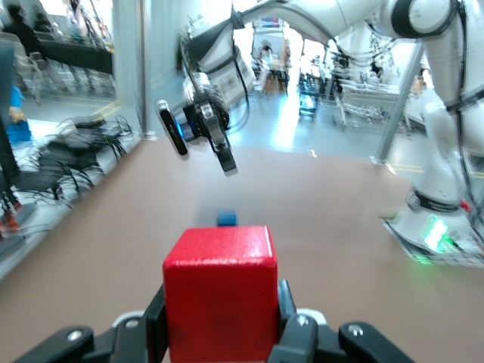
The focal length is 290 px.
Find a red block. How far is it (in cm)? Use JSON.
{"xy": [221, 268], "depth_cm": 12.3}
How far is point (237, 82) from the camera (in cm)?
58.0
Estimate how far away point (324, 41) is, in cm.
55.9
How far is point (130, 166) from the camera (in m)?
1.10
